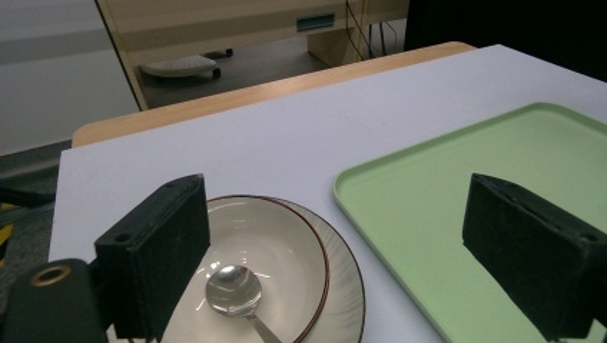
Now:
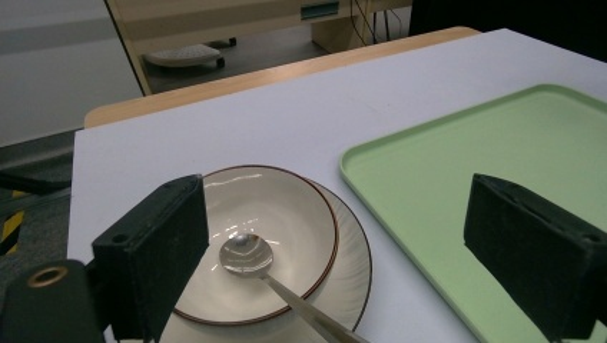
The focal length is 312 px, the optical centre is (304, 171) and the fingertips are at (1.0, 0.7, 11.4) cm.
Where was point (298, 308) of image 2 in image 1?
out of view
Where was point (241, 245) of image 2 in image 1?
[227, 281]
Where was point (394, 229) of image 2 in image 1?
[388, 258]
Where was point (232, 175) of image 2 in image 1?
[221, 203]
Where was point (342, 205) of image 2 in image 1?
[334, 233]
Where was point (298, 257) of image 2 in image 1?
[288, 292]
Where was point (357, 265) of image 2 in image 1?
[350, 299]
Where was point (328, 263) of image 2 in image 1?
[320, 303]
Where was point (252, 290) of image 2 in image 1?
[238, 331]
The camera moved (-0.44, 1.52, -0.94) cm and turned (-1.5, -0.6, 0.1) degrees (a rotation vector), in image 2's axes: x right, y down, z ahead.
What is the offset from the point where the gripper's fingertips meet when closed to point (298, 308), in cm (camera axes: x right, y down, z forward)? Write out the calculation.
Match in image 1: out of view, so can't triangulate
Estimated depth ≈ 14.8 cm
Right of the camera = (x − centre x) × depth ÷ focal length = (298 − 304) × 14.8 ÷ 312 = -0.3 cm
Down from the camera = (y − centre y) × depth ÷ focal length = (308 − 171) × 14.8 ÷ 312 = 6.5 cm
From the fingertips = (right, down, depth) − fingertips = (-0.3, 6.5, 14.8) − (1.0, 0.7, 11.4) = (-1.3, 5.8, 3.4) cm
Would the fingertips close on that exact spot? no
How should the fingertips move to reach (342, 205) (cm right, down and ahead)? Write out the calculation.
Match in image 1: (334, 233)
Lens distortion: small
Corrected for the turn = (334, 233) rotated by (1.5, 0.6, -0.1) degrees = (337, 225)
Parallax in y = 225 − 205 = 20 px
Pixels from centre = 225 − 171 = 54 px
Depth = (focal length × move down − pixels from centre × move ahead) ÷ parallax = (312 × 1.52 − 54 × (-0.94)) ÷ 20 = (474.24 − (-50.76)) ÷ 20 = 525 ÷ 20 = 26.2 cm
Right of the camera = (x − centre x) × depth ÷ focal length = (342 − 304) × 26.2 ÷ 312 = 3.2 cm
Down from the camera = (y − centre y) × depth ÷ focal length = (205 − 171) × 26.2 ÷ 312 = 2.9 cm
From the fingertips = (right, down, depth) − fingertips = (3.2, 2.9, 26.2) − (1.0, 0.7, 11.4) = (2.2, 2.2, 14.8) cm
Would the fingertips close on that exact spot? no
